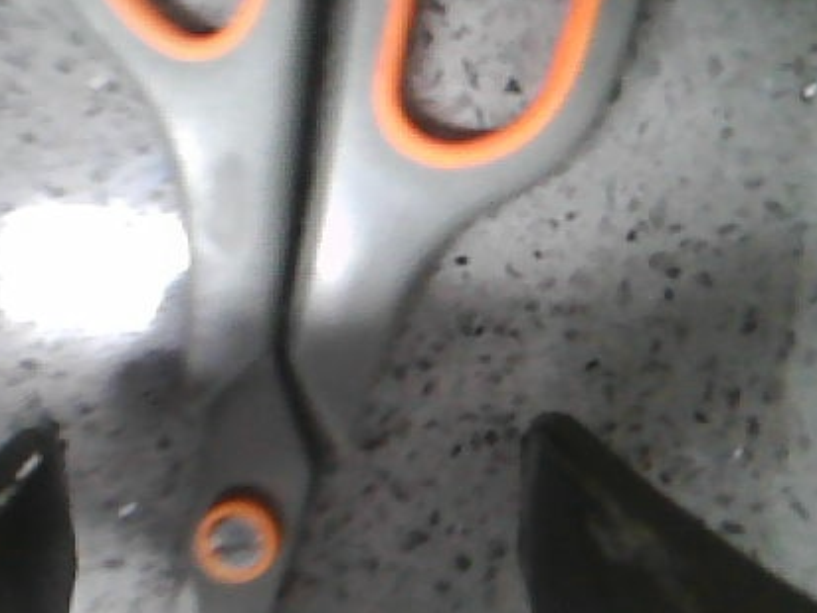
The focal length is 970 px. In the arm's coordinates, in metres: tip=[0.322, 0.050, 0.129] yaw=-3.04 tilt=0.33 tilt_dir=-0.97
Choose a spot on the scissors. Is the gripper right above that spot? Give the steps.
Scissors: at (321, 194)
Going straight down, the gripper lands at: (310, 463)
Error right in the image ≈ 0.003 m
Error up in the image ≈ 0.035 m
Image right, in the arm's axes = (cos(yaw), sin(yaw)) = (cos(-3.04), sin(-3.04)) = (-0.995, -0.101)
Image up, in the arm's axes = (-sin(yaw), cos(yaw)) = (0.101, -0.995)
Move = error right * image right + error up * image up = 0.003 * (-0.995, -0.101) + 0.035 * (0.101, -0.995) = (0.001, -0.035) m
Goal = tip + move = (0.322, 0.050) + (0.001, -0.035) = (0.323, 0.015) m
Distance to move = sqrt(0.001^2 + (-0.035)^2) = 0.035 m
Lined up (within 0.02 m)? 0.035 >= 0.02, so no
